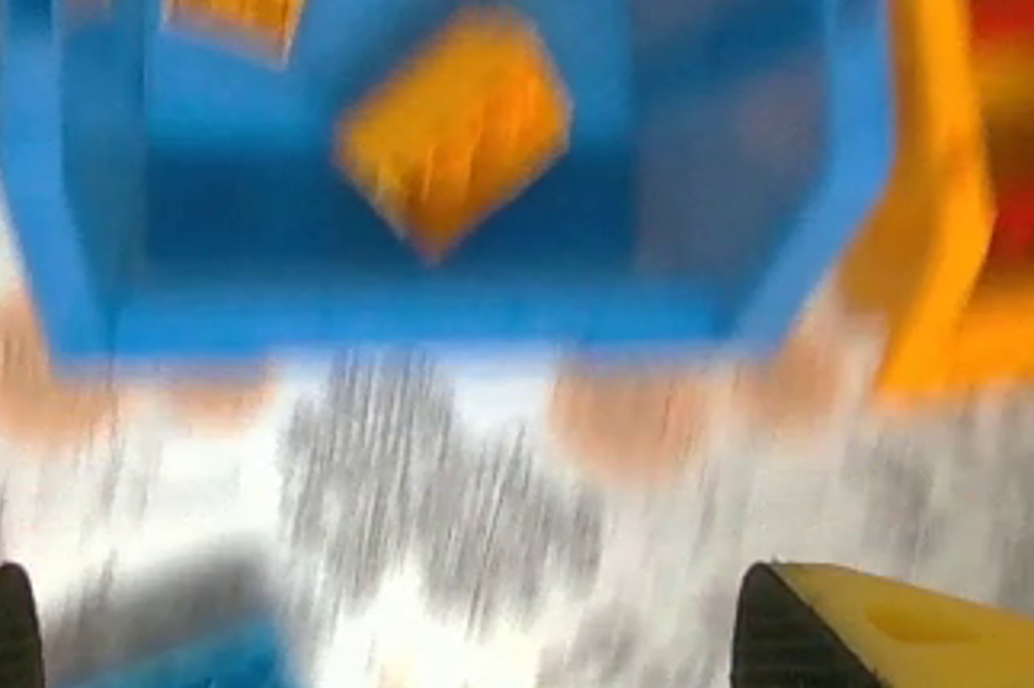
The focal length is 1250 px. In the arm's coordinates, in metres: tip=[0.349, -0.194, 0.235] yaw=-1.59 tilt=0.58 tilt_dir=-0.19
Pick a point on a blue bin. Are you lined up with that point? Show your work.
Blue bin: at (449, 312)
Going straight down, the gripper lands at: (285, 410)
Gap right in the image ≈ 0.033 m
Gap up in the image ≈ 0.024 m
Image right, in the arm's axes = (cos(yaw), sin(yaw)) = (cos(-1.59), sin(-1.59)) = (-0.019, -1.000)
Image up, in the arm's axes = (-sin(yaw), cos(yaw)) = (1.000, -0.019)
Move = gap right × image right + gap up × image up = 0.033 × (-0.019, -1.000) + 0.024 × (1.000, -0.019) = (0.023, -0.033) m
New position = tip + move = (0.349, -0.194) + (0.023, -0.033) = (0.372, -0.227) m
Length of the move = √(0.023² + (-0.033)²) = 0.040 m
Lined up (within 0.02 m)? 0.040 ≥ 0.02, so no
